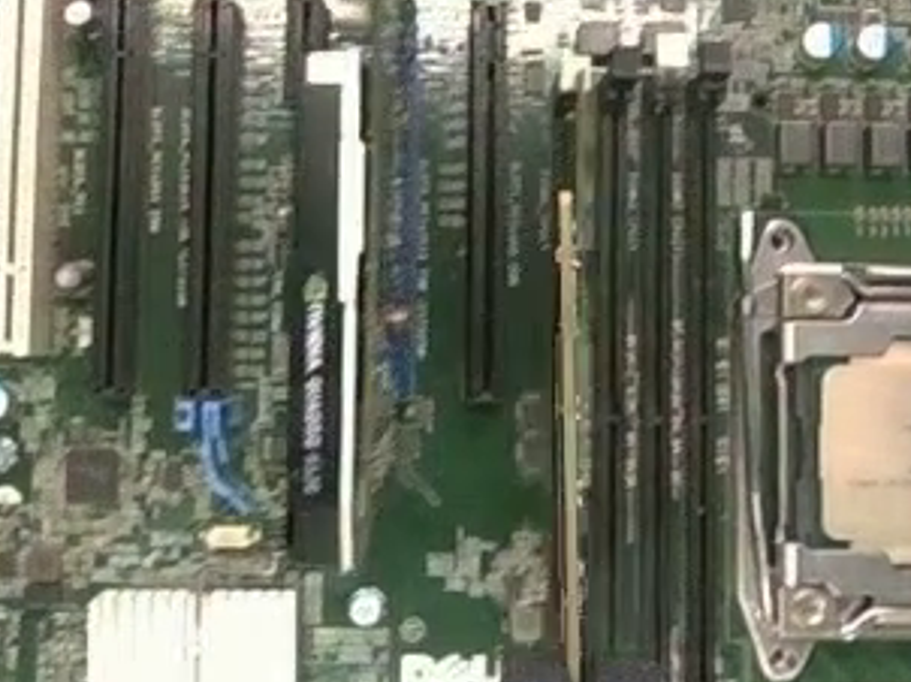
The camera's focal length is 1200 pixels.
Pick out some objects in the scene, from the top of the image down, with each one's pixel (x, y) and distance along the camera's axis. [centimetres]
black RAM slot: [487, 37]; 26.6 cm
black RAM slot: [656, 224]; 27.0 cm
black RAM slot: [607, 523]; 26.6 cm

